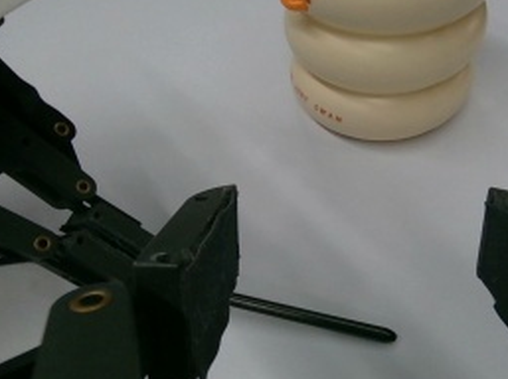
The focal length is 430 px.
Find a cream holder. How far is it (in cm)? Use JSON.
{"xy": [386, 14], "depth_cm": 17.3}
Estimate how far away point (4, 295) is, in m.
0.198
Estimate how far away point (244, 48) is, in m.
0.301
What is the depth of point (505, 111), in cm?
24.5
